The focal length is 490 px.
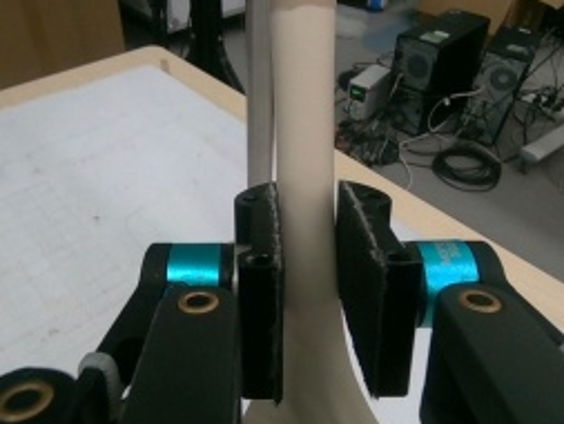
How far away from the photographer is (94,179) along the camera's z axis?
1.867 feet

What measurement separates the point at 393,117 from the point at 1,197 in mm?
1616

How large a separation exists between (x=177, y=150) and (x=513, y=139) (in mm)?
1657

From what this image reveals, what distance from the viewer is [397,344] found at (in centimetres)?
8.0

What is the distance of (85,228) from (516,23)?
2.513 metres

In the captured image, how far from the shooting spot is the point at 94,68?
816 mm

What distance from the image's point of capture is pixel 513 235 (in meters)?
1.512

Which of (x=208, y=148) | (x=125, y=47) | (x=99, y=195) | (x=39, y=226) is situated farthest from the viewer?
(x=125, y=47)

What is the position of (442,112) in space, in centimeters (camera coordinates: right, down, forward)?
(60.0, -37.3, 184.3)

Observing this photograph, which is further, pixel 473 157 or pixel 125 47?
pixel 125 47

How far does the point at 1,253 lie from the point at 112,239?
0.110 metres

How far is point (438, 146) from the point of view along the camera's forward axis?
185.4 cm

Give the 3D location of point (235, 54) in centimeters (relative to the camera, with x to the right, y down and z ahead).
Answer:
(-23.7, -79.0, 242.0)

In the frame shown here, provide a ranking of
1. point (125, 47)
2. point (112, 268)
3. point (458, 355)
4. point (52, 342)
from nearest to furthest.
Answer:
point (458, 355) → point (52, 342) → point (112, 268) → point (125, 47)

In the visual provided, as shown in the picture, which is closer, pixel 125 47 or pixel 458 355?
pixel 458 355

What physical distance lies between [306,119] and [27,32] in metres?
2.123

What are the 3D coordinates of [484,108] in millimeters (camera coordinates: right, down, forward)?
(727, -373, 1770)

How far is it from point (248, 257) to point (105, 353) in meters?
0.026

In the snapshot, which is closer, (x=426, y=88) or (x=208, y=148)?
(x=208, y=148)

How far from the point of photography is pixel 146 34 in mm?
2416

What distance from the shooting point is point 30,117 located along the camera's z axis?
671 millimetres

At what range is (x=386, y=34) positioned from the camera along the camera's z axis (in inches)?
105.65

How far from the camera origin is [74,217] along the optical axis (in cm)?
51.7
